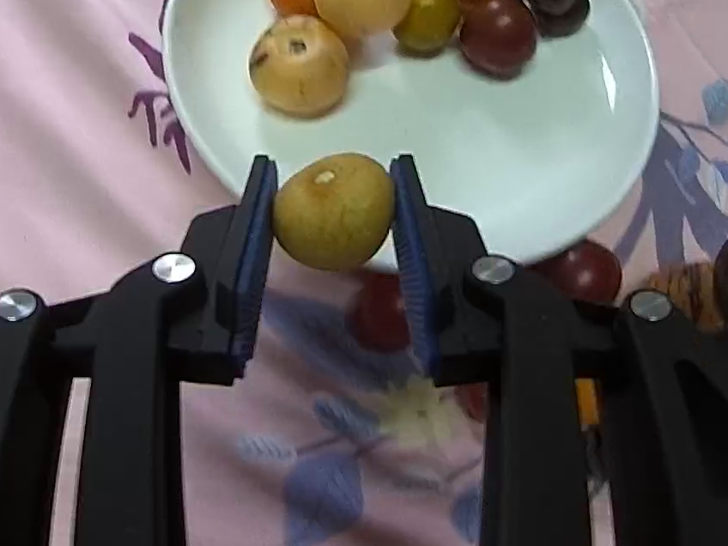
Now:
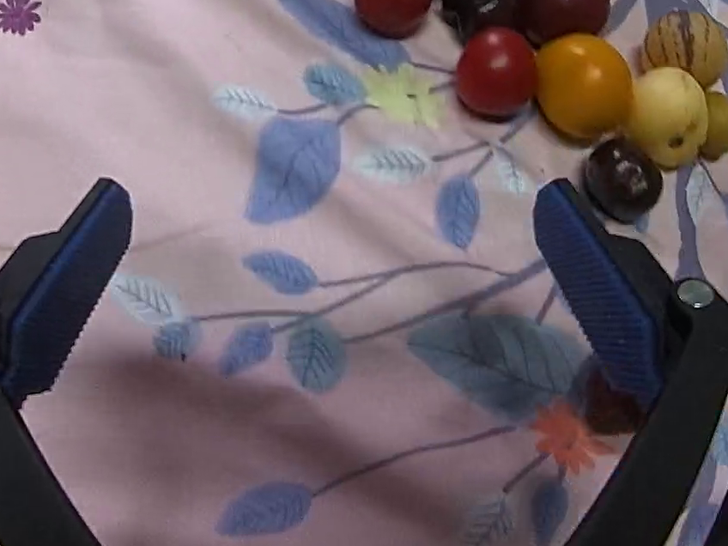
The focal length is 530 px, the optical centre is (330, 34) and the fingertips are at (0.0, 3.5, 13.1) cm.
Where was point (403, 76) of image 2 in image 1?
[411, 392]
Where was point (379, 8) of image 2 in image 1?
[382, 338]
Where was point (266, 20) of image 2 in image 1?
[265, 350]
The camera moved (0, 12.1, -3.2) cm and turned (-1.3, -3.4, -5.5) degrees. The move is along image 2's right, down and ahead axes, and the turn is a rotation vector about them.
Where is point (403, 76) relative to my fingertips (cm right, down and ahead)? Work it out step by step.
In image 1: (411, 392)
Lens distortion: too large to triangulate
Depth ≈ 20.1 cm
Right of the camera = (x − centre x) × depth ÷ focal length = (403 − 330) × 20.1 ÷ 530 = 2.8 cm
Down from the camera = (y − centre y) × depth ÷ focal length = (76 − 34) × 20.1 ÷ 530 = 1.6 cm
From the fingertips = (right, down, depth) − fingertips = (2.8, 1.6, 20.1) − (0.0, 3.5, 13.1) = (2.8, -1.9, 7.0) cm
Is that point where the fingertips would close? no
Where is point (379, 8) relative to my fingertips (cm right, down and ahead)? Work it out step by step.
In image 1: (382, 338)
Lens distortion: too large to triangulate
Depth ≈ 20.5 cm
Right of the camera = (x − centre x) × depth ÷ focal length = (379 − 330) × 20.5 ÷ 530 = 1.9 cm
Down from the camera = (y − centre y) × depth ÷ focal length = (8 − 34) × 20.5 ÷ 530 = -1.0 cm
From the fingertips = (right, down, depth) − fingertips = (1.9, -1.0, 20.5) − (0.0, 3.5, 13.1) = (1.9, -4.5, 7.4) cm
Is that point where the fingertips would close? no
